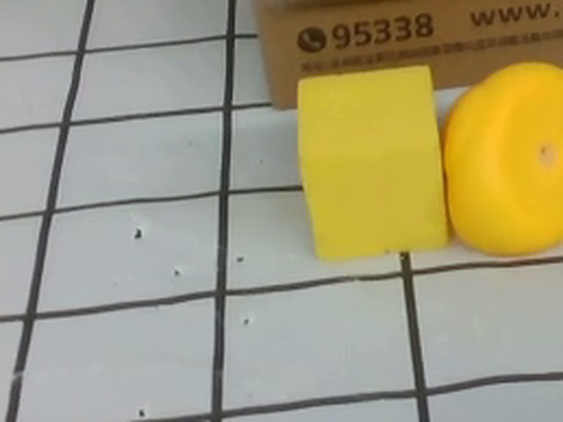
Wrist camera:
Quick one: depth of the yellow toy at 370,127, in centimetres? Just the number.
33.1
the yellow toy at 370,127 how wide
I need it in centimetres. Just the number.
3.5
